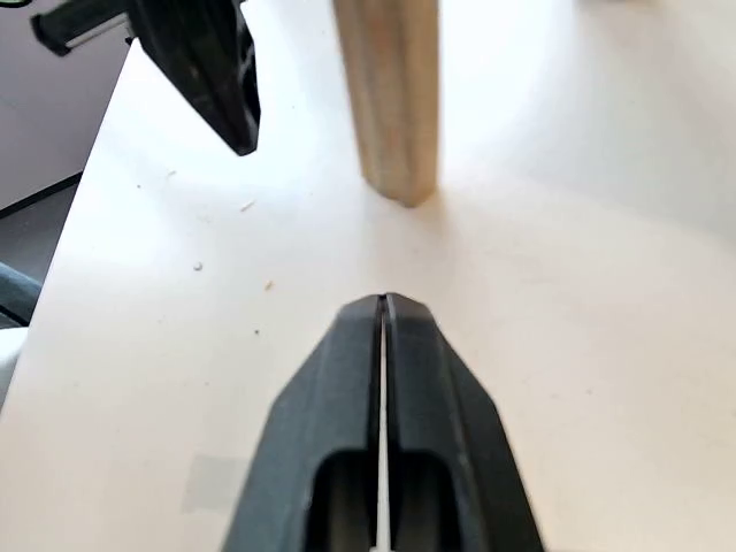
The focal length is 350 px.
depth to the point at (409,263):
137 mm
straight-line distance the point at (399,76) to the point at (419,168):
36 mm
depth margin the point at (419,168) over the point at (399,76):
28 mm
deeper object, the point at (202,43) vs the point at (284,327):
the point at (284,327)
